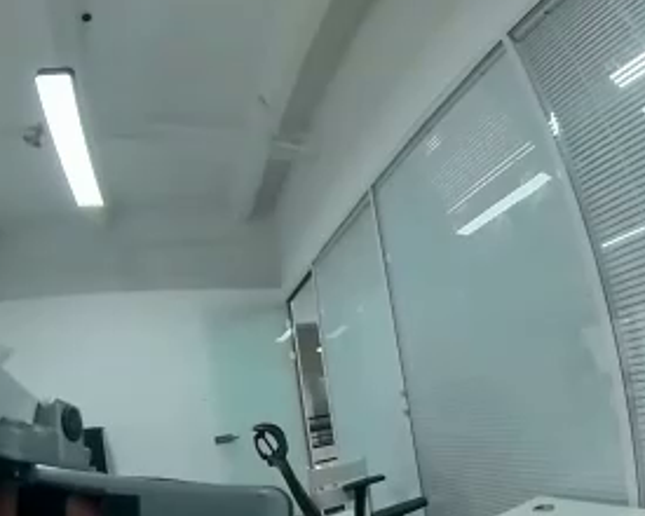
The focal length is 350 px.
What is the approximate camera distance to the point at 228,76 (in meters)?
2.466

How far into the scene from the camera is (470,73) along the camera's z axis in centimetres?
130.6

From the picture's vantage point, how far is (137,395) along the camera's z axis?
2.735 metres

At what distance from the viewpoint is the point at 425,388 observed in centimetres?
142.9

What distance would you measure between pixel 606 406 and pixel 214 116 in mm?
2984

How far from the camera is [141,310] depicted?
3.076 m

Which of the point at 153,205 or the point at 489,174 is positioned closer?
the point at 489,174

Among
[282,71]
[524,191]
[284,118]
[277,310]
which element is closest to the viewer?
[524,191]

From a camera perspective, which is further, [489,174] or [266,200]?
[266,200]

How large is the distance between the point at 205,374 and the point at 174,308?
65.6 centimetres

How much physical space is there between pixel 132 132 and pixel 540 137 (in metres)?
2.721

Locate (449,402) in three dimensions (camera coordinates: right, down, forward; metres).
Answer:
(0.503, 0.575, 1.277)

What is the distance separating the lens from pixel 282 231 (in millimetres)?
3581

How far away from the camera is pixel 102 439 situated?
2248 millimetres

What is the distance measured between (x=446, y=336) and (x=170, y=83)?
7.960 feet

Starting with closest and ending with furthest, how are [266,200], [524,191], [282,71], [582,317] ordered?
[582,317] → [524,191] → [282,71] → [266,200]

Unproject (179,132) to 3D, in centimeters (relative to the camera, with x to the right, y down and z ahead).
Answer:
(-111.2, -98.6, 277.2)

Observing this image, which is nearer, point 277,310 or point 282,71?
point 282,71

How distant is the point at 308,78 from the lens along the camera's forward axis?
261.4 cm

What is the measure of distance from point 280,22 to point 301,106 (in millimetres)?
820

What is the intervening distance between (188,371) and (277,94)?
89.77 inches

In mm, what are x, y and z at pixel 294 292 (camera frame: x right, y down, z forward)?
(-263, 307, 3296)

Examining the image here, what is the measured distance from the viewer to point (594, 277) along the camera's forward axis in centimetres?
77.7
